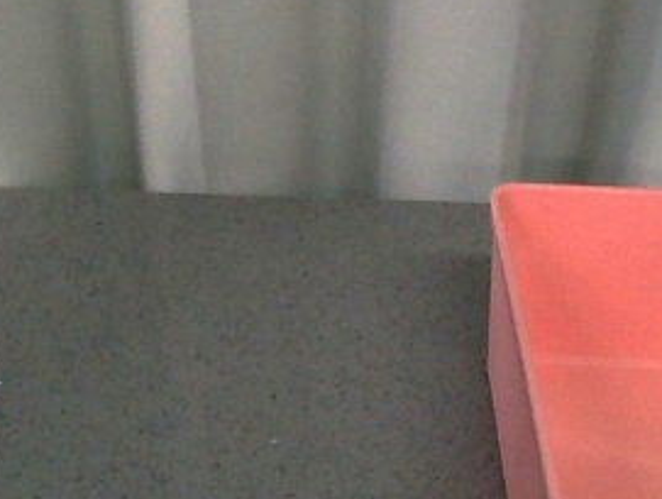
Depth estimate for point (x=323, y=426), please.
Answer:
50.5 centimeters
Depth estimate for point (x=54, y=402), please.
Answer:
51.3 centimeters
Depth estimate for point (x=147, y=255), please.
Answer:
62.3 centimeters
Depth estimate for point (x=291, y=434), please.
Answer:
50.1 centimeters
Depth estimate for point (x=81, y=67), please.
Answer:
66.7 centimeters
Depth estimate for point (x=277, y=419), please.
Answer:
50.9 centimeters
